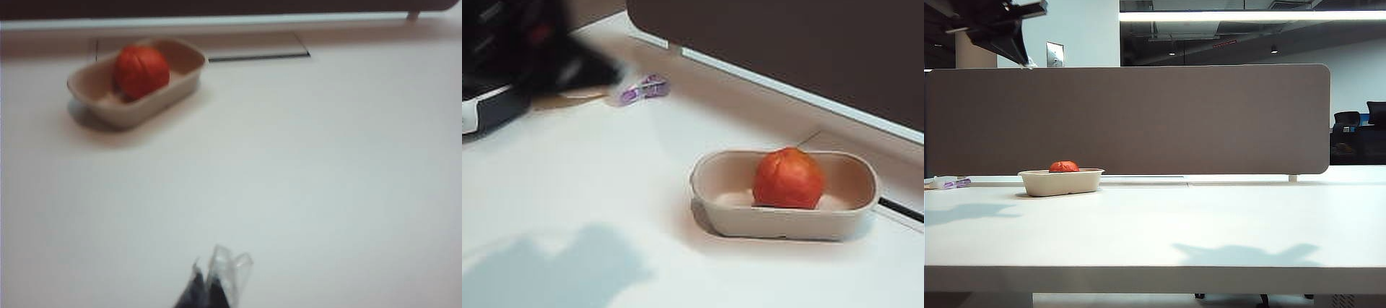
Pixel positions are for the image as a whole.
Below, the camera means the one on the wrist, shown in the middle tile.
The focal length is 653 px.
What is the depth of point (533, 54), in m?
0.350
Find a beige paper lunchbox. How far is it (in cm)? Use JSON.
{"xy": [713, 211], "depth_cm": 65.8}
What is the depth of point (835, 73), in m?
0.826
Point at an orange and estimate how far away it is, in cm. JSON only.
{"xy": [787, 177], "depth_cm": 65.4}
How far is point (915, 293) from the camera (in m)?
0.610
